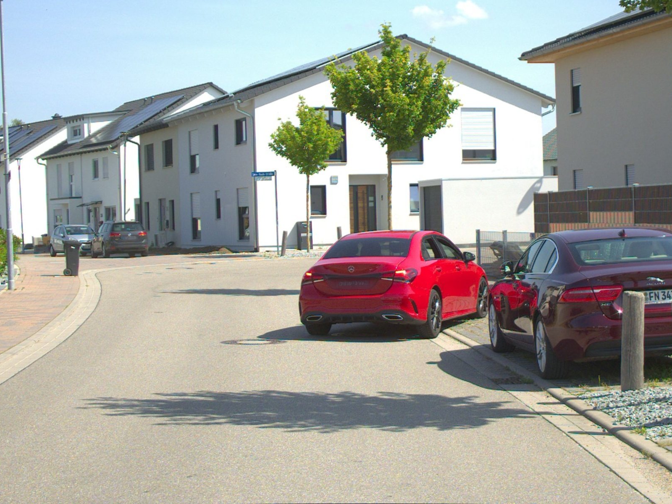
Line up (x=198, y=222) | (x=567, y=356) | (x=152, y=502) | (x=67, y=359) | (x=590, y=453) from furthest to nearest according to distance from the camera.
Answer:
(x=198, y=222), (x=67, y=359), (x=567, y=356), (x=590, y=453), (x=152, y=502)

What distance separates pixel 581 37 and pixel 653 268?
88.3 feet

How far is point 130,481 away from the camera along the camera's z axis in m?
8.58

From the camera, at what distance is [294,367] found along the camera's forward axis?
50.8 feet

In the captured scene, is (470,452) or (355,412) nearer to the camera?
(470,452)

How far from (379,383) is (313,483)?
5.33m

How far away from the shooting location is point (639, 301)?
12.0 metres

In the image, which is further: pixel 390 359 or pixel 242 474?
pixel 390 359

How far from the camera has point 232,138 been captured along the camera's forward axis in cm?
6123

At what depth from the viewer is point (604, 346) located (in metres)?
13.1

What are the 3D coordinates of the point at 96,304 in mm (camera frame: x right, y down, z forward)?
(-4272, 930, 25713)

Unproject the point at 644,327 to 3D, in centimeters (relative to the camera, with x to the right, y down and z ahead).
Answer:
(259, 63, 1205)

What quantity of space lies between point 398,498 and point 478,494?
20.8 inches

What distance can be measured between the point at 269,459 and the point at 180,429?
1657mm

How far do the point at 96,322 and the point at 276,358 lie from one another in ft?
19.1

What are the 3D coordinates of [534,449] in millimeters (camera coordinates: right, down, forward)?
(1364, 1343, 9845)

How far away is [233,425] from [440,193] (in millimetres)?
46142

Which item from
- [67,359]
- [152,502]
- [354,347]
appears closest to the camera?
[152,502]

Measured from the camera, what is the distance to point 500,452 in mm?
9635

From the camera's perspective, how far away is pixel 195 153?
220ft

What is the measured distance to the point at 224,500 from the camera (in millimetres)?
8061

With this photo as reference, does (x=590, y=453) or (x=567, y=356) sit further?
(x=567, y=356)

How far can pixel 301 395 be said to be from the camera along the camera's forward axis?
13.0 meters
